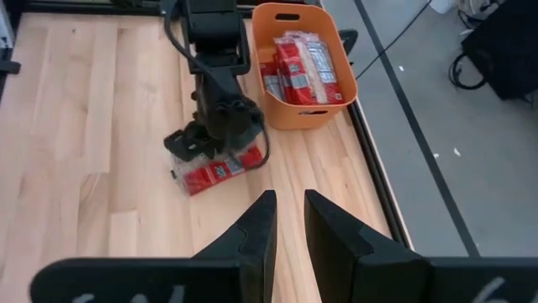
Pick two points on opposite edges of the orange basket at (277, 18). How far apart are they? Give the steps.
Actual size ≈ 20.7 cm
Opposite edges: (257, 71), (345, 55)
Apparent size = √((345 - 257)² + (71 - 55)²) = 89 px
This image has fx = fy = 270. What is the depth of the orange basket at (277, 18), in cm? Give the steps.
Distance from the camera = focal length · actual size / apparent size = 270 · 20.7 / 89 = 62.8 cm
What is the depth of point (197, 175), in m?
0.54
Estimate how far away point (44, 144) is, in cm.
50.8
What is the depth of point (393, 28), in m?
2.31
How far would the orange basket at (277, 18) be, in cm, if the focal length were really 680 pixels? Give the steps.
Distance from the camera = focal length · actual size / apparent size = 680 · 20.7 / 89 = 158.2 cm
